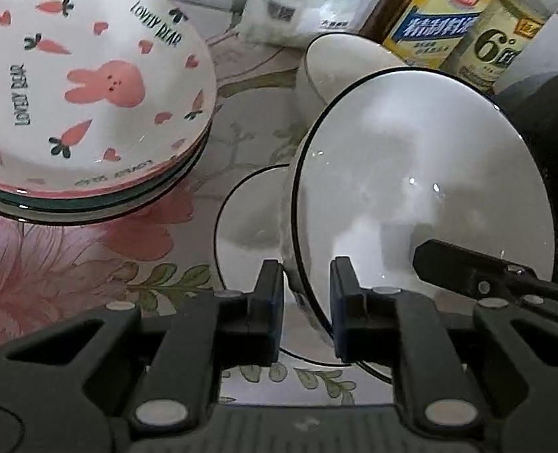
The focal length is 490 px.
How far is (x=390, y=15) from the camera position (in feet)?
1.380

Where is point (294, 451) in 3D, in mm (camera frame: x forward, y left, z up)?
(58, -2, -29)

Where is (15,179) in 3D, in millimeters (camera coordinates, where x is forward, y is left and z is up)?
(233, 139, 20)

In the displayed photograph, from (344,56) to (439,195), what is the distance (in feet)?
0.699

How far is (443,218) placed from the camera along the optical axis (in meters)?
0.214

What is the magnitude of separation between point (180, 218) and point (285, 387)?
12.3 cm

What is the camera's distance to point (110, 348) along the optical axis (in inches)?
3.08

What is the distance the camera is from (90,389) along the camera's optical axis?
0.069m

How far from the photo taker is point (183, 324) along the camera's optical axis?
0.089 m

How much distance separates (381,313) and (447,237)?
124mm

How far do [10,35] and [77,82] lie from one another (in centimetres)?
6.3

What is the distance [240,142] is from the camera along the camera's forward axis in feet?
1.180

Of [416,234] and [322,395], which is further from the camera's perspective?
[322,395]

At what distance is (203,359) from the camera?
7.7 cm

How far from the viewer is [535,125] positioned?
0.571 m

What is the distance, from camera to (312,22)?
0.398m

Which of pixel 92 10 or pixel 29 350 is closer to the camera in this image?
pixel 29 350

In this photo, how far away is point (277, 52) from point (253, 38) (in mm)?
26

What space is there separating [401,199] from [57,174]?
0.191m

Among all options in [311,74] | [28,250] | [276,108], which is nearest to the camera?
[28,250]

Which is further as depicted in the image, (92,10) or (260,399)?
(92,10)

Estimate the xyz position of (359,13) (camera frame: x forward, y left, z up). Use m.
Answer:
(0.432, -0.075, 0.200)

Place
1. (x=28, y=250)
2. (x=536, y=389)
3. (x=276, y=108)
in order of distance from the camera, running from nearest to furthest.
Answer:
(x=536, y=389)
(x=28, y=250)
(x=276, y=108)
